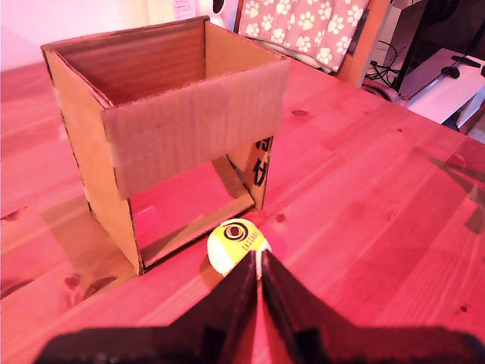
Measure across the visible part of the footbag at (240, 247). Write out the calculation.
Real size ≈ 5.5 cm
Edge pixels: (207, 246), (270, 249)
Apparent size = √((270 − 207)² + (249 − 246)²) = 63 px
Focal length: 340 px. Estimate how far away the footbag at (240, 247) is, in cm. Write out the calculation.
Distance = focal length × real size / apparent size = 340 × 5.5 / 63 = 29.7 cm
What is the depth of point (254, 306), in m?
0.107
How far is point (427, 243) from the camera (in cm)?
36.7
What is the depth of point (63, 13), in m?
0.589
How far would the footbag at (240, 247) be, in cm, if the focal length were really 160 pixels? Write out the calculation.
Distance = focal length × real size / apparent size = 160 × 5.5 / 63 = 14.0 cm
